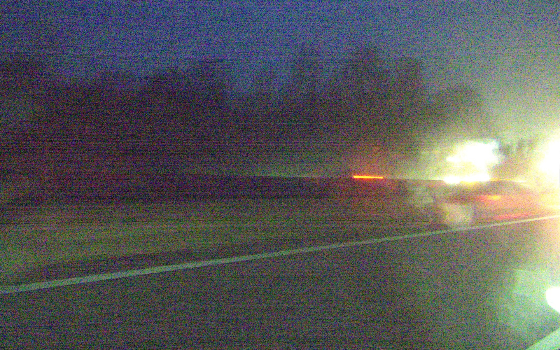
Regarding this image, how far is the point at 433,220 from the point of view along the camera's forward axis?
10.2 metres

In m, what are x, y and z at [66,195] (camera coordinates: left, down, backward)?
(4.26, 0.34, -5.68)

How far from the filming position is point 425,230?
27.7 ft

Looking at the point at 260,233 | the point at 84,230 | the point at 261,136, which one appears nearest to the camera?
the point at 84,230

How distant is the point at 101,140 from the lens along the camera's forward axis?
2978 centimetres

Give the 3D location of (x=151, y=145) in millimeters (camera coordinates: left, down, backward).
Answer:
(14545, -3413, -31890)

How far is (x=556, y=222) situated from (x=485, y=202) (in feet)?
7.99

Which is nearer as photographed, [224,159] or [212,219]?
[212,219]

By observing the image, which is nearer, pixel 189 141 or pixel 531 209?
pixel 531 209

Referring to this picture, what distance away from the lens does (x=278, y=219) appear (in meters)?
7.18

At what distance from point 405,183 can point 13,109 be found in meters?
32.7

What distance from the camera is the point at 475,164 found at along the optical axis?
35.9 metres

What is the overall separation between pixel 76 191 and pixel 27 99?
1163 inches

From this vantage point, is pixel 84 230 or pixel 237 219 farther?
pixel 237 219

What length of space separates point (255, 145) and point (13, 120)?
25.0 meters

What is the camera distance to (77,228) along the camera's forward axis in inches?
201

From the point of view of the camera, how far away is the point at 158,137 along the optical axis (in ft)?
107

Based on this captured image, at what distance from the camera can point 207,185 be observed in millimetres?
7761

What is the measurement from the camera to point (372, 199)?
29.4ft

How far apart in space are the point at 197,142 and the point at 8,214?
3065 centimetres

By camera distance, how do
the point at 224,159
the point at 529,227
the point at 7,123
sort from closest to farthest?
the point at 529,227 → the point at 7,123 → the point at 224,159

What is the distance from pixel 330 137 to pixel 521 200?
42.0 meters

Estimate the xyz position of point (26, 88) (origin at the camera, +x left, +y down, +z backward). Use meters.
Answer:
(23.03, -7.63, -25.84)
